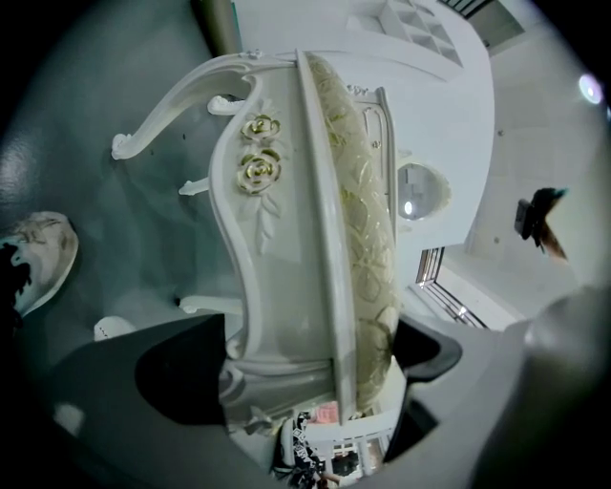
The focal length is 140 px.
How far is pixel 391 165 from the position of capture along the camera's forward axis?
1.716 ft

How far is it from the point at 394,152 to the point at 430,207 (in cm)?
87.4

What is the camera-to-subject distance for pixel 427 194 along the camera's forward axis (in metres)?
0.974

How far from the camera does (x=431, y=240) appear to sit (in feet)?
3.587

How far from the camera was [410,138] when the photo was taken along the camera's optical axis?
79.5 centimetres

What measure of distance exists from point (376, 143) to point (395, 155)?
0.097m

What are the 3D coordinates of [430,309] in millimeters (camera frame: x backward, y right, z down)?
(-2266, 2507, 1344)

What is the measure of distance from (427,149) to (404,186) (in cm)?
38.2

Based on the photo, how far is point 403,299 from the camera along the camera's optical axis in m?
2.798

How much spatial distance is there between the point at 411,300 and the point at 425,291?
91.6 centimetres

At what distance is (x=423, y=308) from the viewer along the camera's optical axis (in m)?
2.369

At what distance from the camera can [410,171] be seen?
913 millimetres

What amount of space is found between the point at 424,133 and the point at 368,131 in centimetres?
84.3

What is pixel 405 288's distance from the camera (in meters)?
3.041

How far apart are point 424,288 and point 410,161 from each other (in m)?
3.771

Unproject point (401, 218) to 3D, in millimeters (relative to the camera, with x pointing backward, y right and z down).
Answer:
(-1010, 741, -205)

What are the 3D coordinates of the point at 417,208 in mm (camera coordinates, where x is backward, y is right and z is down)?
(-1017, 923, -298)

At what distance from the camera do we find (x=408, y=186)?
0.958 meters
